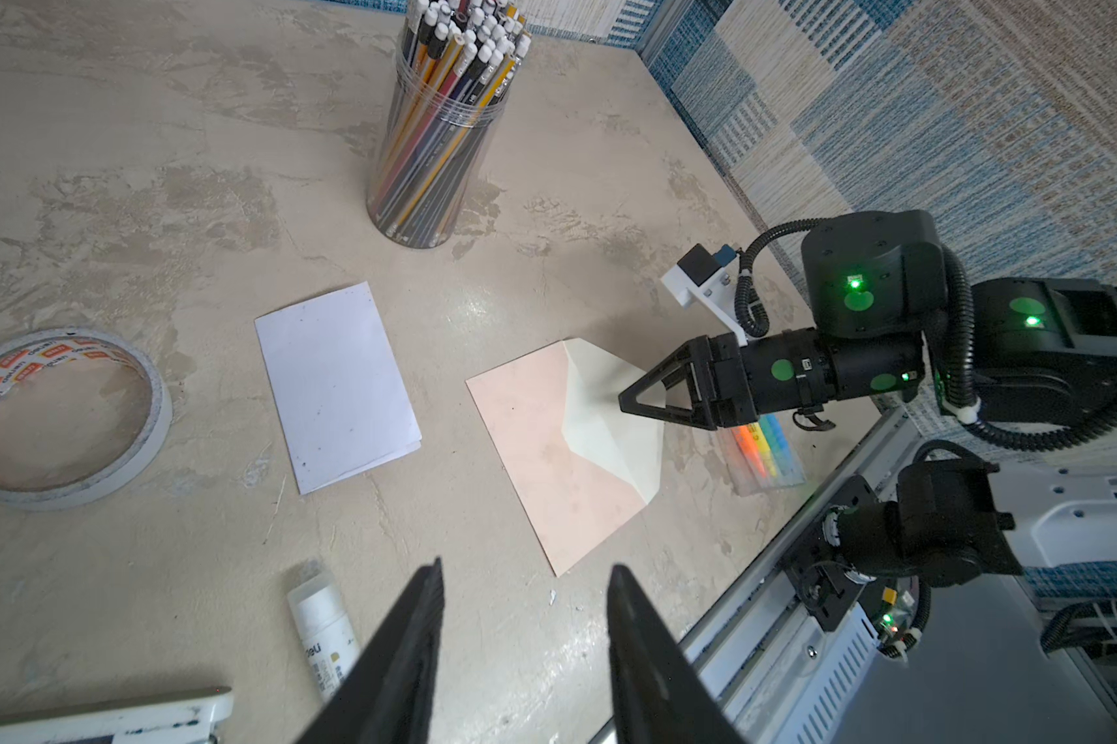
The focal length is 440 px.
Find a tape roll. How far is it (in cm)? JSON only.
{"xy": [36, 351], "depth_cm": 24.7}
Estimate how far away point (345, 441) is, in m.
0.30
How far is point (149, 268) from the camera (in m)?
0.31
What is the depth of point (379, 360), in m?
0.33
